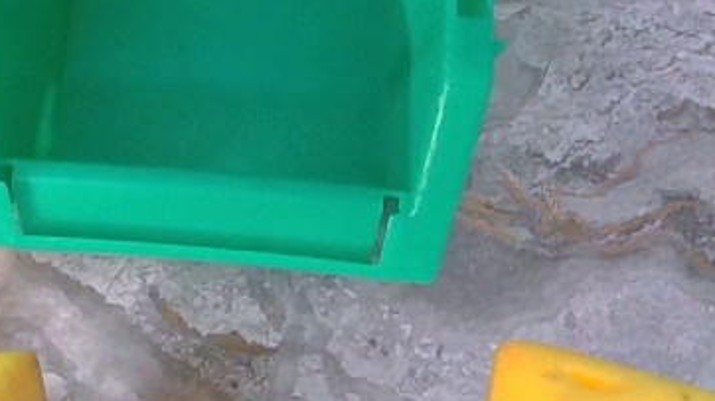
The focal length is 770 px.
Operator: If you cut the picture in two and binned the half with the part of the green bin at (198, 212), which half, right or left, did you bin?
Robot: left
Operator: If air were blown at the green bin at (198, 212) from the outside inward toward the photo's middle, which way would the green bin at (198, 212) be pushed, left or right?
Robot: right
